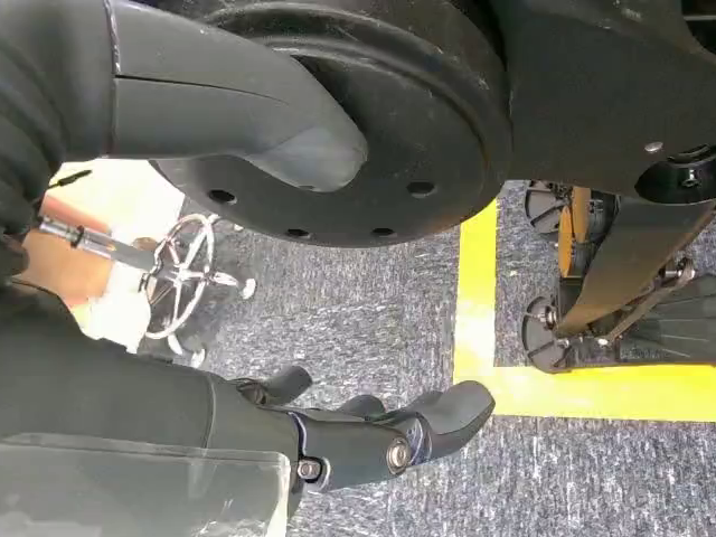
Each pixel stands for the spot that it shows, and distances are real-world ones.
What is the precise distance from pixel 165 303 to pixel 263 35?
1295 mm

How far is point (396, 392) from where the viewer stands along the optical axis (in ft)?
2.586

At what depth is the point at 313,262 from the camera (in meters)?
1.071

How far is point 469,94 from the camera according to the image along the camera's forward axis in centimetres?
12.0

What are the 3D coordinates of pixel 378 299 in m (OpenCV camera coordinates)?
(0.038, 0.057, 0.892)

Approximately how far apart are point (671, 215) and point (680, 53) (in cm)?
13.9

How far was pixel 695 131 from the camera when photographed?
0.615 ft

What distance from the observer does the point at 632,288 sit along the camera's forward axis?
0.379 meters

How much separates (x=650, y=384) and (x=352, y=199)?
0.536 m

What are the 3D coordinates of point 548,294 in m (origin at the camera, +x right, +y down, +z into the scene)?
(0.264, 0.036, 0.665)

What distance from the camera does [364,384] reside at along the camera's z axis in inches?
33.22

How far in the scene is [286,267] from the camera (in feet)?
3.722

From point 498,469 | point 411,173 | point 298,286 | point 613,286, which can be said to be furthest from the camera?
point 298,286

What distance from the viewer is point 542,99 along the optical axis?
6.76 inches

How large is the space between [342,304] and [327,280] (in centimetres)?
8.5

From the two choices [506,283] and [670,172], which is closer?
[670,172]

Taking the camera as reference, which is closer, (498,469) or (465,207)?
(465,207)

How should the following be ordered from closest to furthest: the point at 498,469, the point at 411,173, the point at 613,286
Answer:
the point at 411,173
the point at 613,286
the point at 498,469

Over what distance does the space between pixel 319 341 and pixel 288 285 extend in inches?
7.65

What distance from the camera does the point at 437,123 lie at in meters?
0.124

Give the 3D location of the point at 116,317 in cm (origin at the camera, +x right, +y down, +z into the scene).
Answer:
(-66.7, 13.5, 134.0)

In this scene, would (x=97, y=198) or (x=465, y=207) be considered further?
(x=97, y=198)

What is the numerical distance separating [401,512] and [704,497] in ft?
1.292
